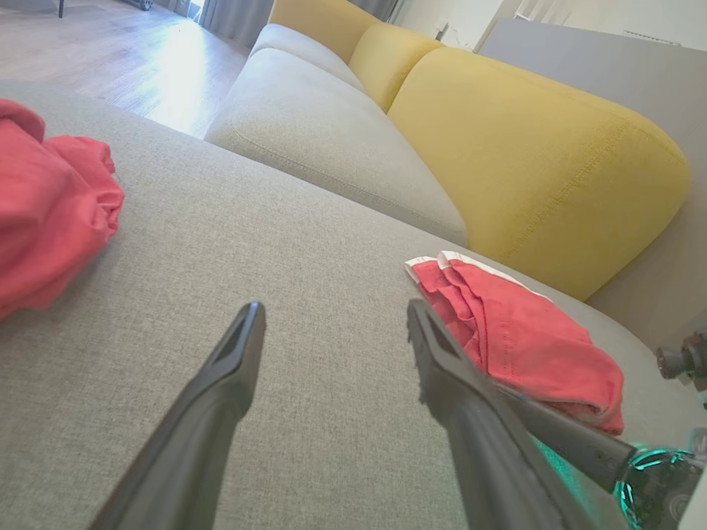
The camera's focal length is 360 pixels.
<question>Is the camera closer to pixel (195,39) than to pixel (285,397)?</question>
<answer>No</answer>
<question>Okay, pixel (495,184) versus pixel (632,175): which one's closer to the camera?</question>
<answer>Pixel (632,175)</answer>
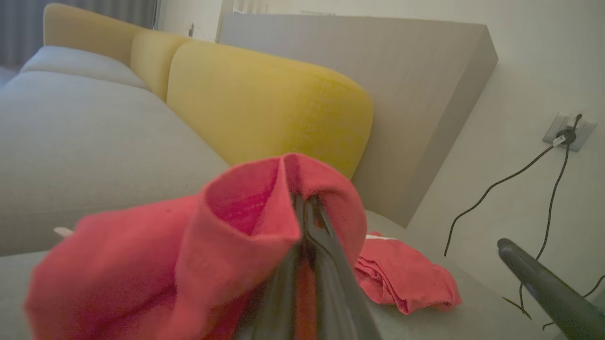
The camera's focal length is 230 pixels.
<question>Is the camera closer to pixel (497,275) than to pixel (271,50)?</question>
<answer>Yes</answer>
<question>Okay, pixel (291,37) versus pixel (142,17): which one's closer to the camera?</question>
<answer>Pixel (291,37)</answer>
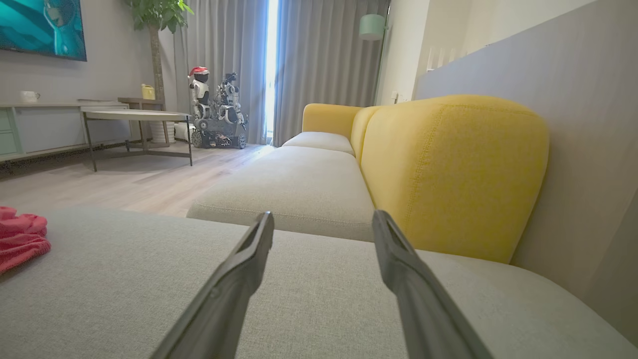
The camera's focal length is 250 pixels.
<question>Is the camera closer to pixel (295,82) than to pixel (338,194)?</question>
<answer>No</answer>
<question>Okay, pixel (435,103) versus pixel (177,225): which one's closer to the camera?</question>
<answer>Pixel (177,225)</answer>
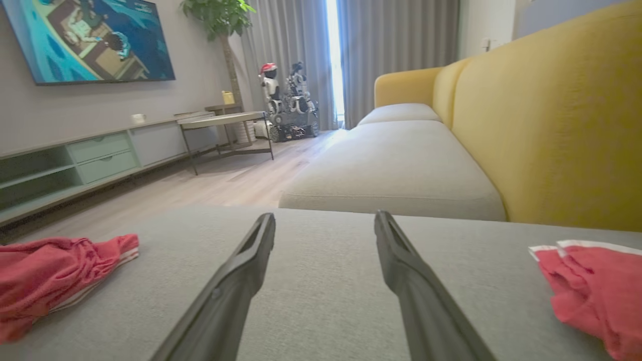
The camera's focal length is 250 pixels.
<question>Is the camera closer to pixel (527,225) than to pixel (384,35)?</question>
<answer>Yes</answer>
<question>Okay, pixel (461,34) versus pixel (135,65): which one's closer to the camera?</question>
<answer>Pixel (135,65)</answer>
